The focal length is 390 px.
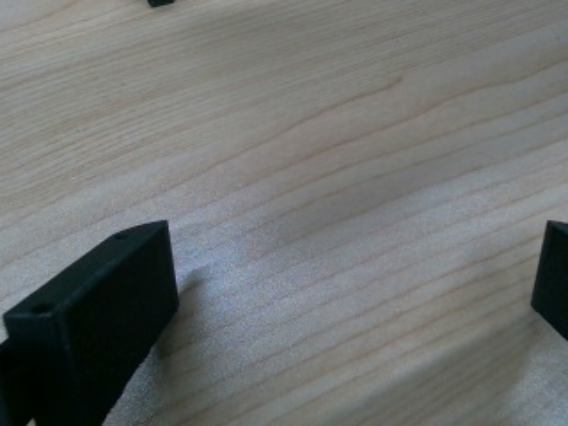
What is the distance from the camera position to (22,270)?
13.4 cm

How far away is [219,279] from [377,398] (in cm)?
6.2

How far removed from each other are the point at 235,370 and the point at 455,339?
7.0cm

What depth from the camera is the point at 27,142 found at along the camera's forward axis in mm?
158

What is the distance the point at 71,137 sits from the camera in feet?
0.52

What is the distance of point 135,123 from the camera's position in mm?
161

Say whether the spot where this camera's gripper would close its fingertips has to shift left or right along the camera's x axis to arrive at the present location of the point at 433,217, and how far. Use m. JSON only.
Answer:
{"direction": "right", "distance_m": 0.037}

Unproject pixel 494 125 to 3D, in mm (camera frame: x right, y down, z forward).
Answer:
(90, -38, 157)

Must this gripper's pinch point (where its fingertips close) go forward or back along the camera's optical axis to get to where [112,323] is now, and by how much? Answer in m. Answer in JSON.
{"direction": "back", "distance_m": 0.039}

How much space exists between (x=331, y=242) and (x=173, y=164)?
0.223 feet

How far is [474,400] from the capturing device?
111 millimetres

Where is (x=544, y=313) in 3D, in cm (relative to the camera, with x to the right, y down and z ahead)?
(6.7, 2.6, 9.3)

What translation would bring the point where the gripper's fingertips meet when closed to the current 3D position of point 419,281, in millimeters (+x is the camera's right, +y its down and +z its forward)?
(27, 16, 16)

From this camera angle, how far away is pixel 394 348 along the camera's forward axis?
0.12m

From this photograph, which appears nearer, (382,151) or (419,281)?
(419,281)

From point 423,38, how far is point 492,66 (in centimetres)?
3.5

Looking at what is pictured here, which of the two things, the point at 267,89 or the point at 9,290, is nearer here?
the point at 9,290

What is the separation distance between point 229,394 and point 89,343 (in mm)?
59

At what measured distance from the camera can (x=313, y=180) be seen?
5.80 inches

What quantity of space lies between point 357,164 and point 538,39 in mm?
121

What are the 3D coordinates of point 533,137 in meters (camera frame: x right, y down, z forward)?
(0.105, -0.032, 0.154)

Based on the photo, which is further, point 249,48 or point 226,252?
point 249,48

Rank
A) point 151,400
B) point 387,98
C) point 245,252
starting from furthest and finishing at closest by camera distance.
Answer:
point 387,98 > point 245,252 > point 151,400

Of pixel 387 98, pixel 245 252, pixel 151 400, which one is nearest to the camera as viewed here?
pixel 151 400

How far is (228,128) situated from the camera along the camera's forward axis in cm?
15.9

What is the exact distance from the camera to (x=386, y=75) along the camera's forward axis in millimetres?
171

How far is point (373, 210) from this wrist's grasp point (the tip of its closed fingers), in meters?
0.03
